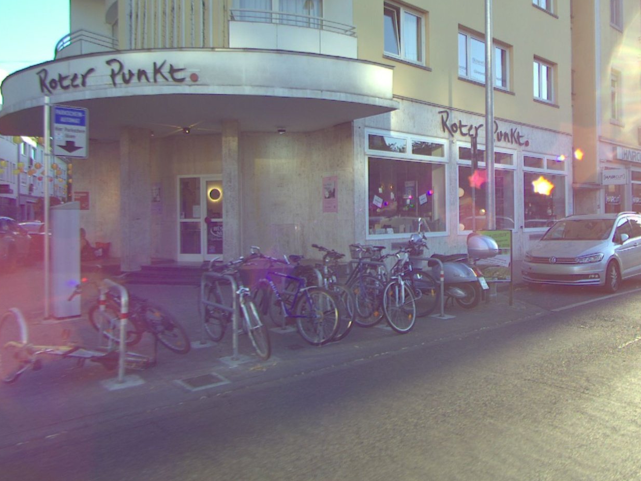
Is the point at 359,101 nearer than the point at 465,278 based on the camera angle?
No

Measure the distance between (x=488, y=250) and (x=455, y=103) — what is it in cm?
742

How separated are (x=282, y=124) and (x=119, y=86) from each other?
388 centimetres

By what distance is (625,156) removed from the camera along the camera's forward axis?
2180 cm

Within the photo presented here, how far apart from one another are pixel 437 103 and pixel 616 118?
39.4ft

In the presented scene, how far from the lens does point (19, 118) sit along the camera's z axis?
11.5m

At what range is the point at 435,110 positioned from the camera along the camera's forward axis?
13.6 meters

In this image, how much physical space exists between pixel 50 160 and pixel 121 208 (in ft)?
15.6

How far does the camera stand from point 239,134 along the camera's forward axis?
1301 cm

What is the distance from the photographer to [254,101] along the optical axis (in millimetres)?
10090

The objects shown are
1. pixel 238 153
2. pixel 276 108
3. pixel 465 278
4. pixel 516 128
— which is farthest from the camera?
pixel 516 128

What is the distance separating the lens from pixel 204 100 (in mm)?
9938

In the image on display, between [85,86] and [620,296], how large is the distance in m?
10.7

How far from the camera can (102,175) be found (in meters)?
14.3

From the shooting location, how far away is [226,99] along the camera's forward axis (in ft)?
32.5

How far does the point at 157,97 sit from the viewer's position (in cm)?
973

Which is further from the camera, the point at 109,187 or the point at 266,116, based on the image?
the point at 109,187

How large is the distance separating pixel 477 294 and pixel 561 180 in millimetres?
14102

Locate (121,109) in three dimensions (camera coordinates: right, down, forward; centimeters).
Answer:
(-415, -264, 1072)

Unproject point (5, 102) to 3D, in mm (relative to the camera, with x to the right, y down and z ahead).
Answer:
(-6857, -2890, 11240)

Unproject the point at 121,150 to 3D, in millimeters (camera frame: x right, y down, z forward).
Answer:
(-4742, -2055, 12286)

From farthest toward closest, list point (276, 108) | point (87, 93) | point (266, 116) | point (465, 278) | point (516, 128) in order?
point (516, 128), point (266, 116), point (276, 108), point (87, 93), point (465, 278)
